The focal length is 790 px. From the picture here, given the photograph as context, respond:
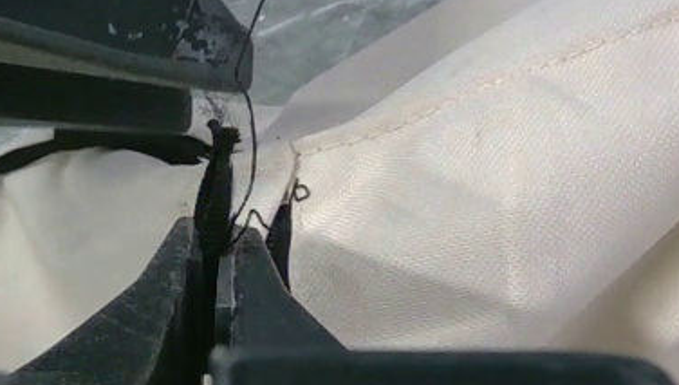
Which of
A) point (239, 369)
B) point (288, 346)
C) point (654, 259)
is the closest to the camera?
point (239, 369)

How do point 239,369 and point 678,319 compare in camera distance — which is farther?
point 678,319

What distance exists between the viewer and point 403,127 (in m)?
0.159

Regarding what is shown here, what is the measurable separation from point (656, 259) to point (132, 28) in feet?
0.385

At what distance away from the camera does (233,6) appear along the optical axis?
1.321 ft

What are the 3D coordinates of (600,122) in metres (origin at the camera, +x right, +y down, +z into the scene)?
(0.049, -0.014, 0.153)

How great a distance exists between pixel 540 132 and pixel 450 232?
2.6 centimetres

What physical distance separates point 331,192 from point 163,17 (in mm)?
49

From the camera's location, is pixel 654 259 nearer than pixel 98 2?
No

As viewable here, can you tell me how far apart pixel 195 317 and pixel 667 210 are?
10.2 centimetres

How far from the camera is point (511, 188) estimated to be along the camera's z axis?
15.2cm

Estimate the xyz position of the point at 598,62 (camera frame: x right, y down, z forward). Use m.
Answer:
(0.049, -0.025, 0.156)

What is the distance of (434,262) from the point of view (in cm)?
15.3

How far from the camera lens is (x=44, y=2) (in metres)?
0.141

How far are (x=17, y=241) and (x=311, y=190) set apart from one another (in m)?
0.114

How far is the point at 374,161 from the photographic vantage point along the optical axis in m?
0.158

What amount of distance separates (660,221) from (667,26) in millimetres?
38

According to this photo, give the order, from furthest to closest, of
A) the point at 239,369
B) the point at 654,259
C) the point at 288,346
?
the point at 654,259 > the point at 288,346 > the point at 239,369

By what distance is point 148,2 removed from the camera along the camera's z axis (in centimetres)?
15.2

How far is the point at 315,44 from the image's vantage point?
376 mm

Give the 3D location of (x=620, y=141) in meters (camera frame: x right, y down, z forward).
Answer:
(0.052, -0.010, 0.153)

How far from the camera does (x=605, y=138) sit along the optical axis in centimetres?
15.3

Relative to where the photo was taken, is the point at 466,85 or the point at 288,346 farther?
the point at 466,85
